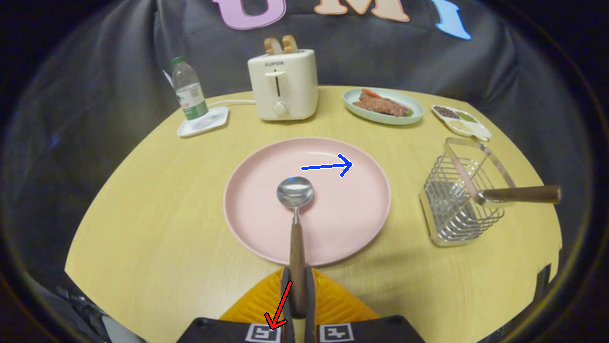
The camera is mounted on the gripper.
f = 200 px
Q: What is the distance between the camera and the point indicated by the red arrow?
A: 5.7 cm
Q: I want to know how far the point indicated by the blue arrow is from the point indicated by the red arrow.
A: 26.3 cm
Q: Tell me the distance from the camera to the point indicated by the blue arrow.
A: 29.2 cm
